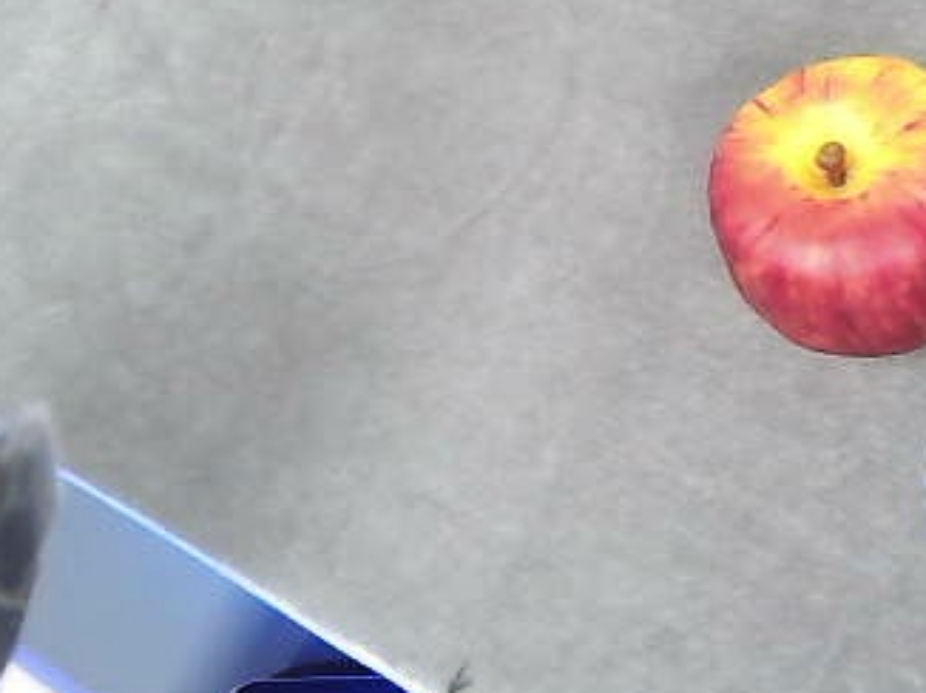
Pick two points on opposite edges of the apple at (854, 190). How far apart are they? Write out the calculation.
True span: about 7.1 cm
Opposite edges: (854, 58), (854, 353)
Span in the image = 353 - 58 = 295 px
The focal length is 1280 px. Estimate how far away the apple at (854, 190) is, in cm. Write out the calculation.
Depth = focal length * true span / span in the image = 1280 * 7.1 / 295 = 30.8 cm
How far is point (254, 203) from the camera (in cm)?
42.4
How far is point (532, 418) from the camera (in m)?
0.367
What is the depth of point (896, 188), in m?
0.293
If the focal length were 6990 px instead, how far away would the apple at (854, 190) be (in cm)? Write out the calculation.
Depth = focal length * true span / span in the image = 6990 * 7.1 / 295 = 168.2 cm
